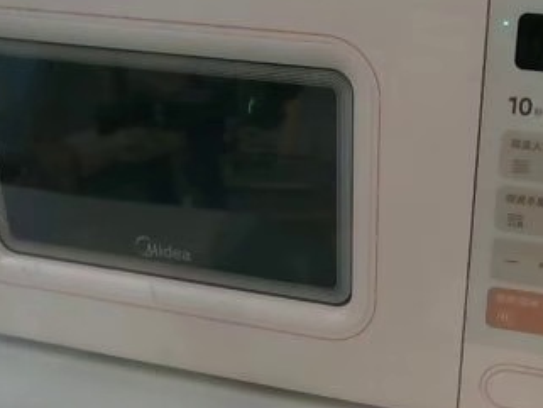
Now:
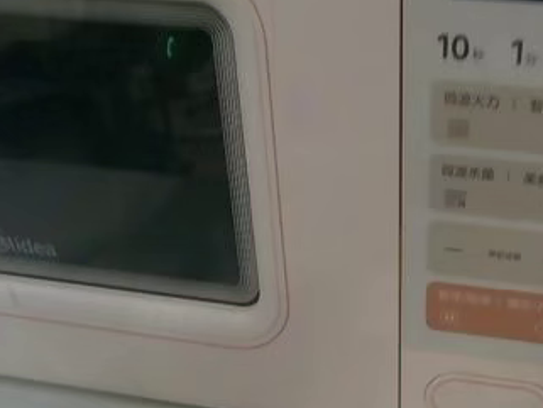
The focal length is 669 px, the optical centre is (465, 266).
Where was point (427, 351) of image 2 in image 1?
[484, 345]
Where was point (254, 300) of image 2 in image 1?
[346, 301]
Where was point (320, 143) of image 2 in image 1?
[413, 175]
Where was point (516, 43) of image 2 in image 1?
out of view
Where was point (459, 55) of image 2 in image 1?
[524, 112]
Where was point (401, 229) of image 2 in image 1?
[471, 244]
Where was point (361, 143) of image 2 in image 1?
[445, 176]
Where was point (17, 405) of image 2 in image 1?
[141, 385]
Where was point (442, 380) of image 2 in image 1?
[495, 371]
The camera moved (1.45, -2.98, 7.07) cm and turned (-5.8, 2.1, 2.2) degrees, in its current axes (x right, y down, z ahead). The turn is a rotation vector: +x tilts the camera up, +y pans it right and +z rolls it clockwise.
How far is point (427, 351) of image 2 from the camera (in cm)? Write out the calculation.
In image 1: (484, 345)
Lens distortion: small
Corrected for the turn = (484, 345) rotated by (5.8, -2.1, -2.2) degrees = (461, 277)
Disparity in y = 277 - 351 = -74 px
Pixels from centre = 277 - 266 = 11 px
Depth = (focal length * move down - pixels from centre * move ahead) / disparity = (669 * (-2.98) - 11 * 7.07) / (-74) = (-1993.62 - 77.77) / (-74) = -2071.39 / (-74) = 28.0 cm
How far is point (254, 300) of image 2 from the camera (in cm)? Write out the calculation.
In image 1: (346, 301)
Lens distortion: small
Corrected for the turn = (346, 301) rotated by (5.8, -2.1, -2.2) degrees = (321, 238)
Disparity in x = 321 - 254 = 67 px
Pixels from centre = 321 - 465 = -144 px
Depth = (focal length * move right - pixels from centre * move ahead) / disparity = (669 * 1.45 - (-144) * 7.07) / 67 = (970.05 - (-1018.08)) / 67 = 1988.13 / 67 = 29.7 cm
